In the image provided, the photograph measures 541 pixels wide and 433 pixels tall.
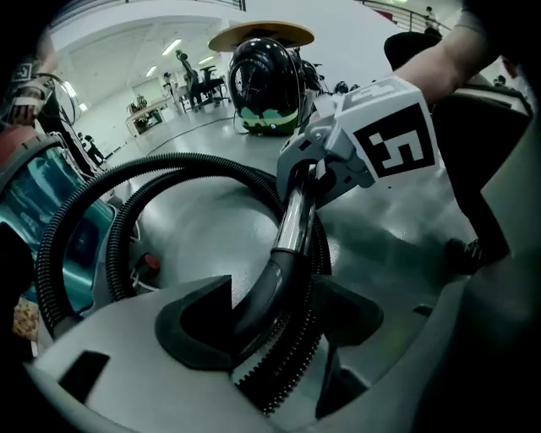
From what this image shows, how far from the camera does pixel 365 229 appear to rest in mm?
241

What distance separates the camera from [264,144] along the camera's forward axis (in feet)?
1.629

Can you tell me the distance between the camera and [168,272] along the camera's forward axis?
209 millimetres

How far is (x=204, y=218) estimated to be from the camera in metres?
0.287

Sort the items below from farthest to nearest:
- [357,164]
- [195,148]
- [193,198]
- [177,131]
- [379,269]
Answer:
[177,131] > [195,148] > [193,198] > [379,269] > [357,164]

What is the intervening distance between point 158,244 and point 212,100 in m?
2.619

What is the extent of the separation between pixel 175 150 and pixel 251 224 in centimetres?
73.4

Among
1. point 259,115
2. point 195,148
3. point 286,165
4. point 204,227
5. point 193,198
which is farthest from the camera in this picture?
point 195,148

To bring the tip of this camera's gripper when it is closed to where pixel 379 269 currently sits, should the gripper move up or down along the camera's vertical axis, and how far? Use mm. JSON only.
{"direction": "down", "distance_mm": 54}

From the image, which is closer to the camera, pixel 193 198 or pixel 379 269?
pixel 379 269

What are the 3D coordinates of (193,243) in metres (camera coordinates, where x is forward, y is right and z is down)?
(0.248, -0.165, 0.067)

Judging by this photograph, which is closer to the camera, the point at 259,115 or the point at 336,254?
the point at 336,254

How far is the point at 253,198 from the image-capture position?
314 mm

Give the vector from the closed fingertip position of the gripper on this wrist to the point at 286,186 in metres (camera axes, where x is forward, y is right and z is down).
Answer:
(0.049, 0.013, -0.087)

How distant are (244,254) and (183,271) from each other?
13.2 cm

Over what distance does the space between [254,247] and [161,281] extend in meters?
0.212

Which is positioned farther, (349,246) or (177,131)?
(177,131)

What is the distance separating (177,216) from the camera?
0.972 ft

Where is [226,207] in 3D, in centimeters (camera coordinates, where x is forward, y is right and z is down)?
(30.3, -10.5, -1.3)

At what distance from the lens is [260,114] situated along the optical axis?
0.436 m

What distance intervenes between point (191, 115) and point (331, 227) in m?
2.397

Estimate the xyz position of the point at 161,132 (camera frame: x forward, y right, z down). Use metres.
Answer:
(1.140, -1.338, -1.003)

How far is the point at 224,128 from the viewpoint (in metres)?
0.708

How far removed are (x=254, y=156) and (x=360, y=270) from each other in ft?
1.485

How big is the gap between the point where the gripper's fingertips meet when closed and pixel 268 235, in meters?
0.143

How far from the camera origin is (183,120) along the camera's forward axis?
4.309 ft

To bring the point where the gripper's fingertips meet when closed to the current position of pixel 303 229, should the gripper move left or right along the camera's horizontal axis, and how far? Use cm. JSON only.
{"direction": "right", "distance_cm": 2.7}
